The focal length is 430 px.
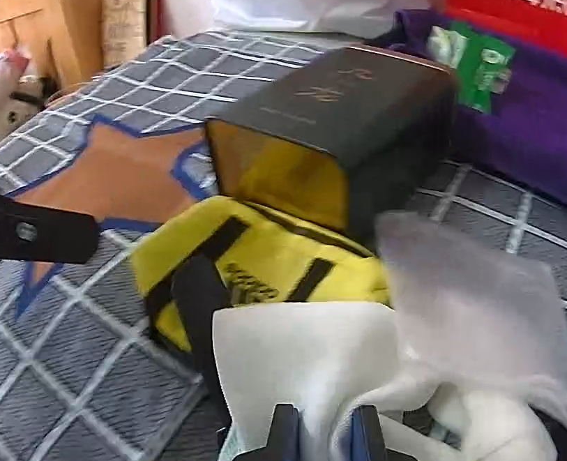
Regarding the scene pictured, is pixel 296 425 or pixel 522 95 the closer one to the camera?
pixel 296 425

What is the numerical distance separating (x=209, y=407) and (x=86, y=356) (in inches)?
2.53

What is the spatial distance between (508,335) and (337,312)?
0.065 metres

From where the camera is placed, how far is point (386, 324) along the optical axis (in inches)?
4.86

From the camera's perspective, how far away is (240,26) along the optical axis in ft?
1.551

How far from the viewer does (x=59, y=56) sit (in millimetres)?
827

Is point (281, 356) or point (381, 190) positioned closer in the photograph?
point (281, 356)

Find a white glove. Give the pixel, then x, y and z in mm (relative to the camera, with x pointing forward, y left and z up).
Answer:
(316, 351), at (120, -9, -35)

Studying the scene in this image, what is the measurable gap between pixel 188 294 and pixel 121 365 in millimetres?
46

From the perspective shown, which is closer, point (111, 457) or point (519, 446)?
point (519, 446)

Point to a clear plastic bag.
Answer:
(469, 289)

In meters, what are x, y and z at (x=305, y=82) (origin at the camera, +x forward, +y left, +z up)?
(0.204, -0.009, 0.074)

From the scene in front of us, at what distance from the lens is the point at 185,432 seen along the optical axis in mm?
143

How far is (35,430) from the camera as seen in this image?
0.146m

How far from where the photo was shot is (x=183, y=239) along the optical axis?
0.185 metres

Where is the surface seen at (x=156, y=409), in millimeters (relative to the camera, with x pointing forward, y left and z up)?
(150, 50, -67)

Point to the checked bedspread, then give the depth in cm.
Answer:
(36, 393), 15.9 cm

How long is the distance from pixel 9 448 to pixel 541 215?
0.293 metres

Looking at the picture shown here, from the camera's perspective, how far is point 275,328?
12.6 cm

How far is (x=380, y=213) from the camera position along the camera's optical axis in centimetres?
19.5
